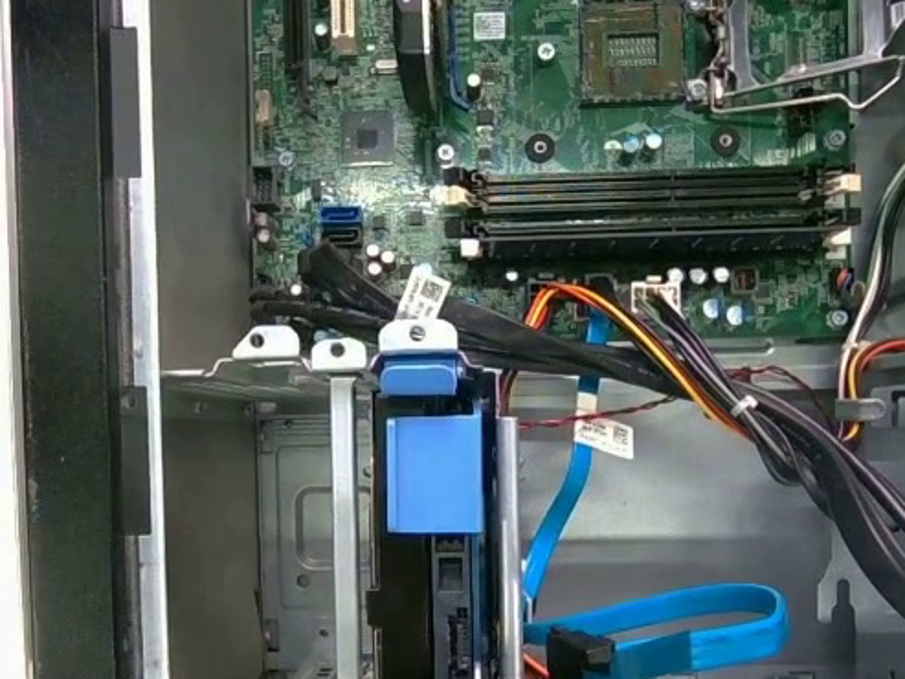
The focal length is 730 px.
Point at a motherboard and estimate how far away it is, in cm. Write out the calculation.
Position in the image: (513, 144)
Edge pixels: (254, 168), (852, 168)
Span in the image = 852 - 254 = 598 px
Actual span ~ 23.9 cm
Depth = focal length * actual span / span in the image = 730 * 23.9 / 598 = 29.2 cm
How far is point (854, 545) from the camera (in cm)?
20.4
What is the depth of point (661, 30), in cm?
29.5
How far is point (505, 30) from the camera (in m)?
0.300
